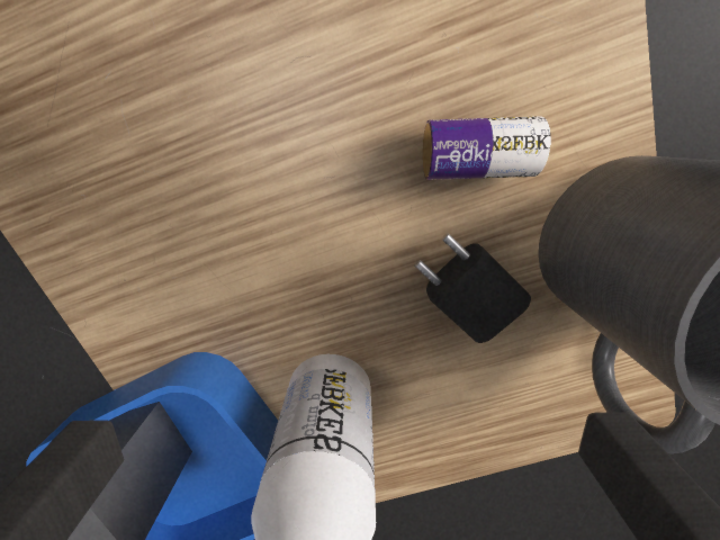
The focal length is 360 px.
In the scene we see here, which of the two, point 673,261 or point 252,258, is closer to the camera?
point 673,261

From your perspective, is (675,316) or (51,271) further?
(51,271)

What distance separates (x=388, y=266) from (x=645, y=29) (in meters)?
0.157

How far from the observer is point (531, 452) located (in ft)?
0.801

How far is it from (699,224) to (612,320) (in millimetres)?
45

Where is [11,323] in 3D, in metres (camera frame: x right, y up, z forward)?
(-0.203, -0.031, 0.212)

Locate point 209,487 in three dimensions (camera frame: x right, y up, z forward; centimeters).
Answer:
(-10.4, -15.0, 25.1)

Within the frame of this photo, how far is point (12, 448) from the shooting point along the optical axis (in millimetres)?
244

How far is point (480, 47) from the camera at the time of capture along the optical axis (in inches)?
6.45

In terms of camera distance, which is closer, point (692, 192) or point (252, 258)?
point (692, 192)

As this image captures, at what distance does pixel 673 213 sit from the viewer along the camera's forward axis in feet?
0.402

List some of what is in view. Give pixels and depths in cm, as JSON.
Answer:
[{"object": "battery", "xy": [485, 147], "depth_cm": 15.4}, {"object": "tray", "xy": [216, 450], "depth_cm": 24.0}, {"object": "bottle", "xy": [321, 458], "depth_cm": 14.7}, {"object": "charger", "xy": [475, 291], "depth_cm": 17.6}, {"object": "block", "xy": [137, 477], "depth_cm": 19.5}, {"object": "mug", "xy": [646, 279], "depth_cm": 12.2}]

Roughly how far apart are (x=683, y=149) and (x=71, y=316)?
33.8 cm

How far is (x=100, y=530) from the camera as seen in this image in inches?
6.74

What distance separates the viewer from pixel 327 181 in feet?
0.603

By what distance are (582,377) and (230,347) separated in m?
0.215

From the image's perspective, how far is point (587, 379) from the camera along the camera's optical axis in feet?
0.735

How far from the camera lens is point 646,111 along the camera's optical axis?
17.3cm
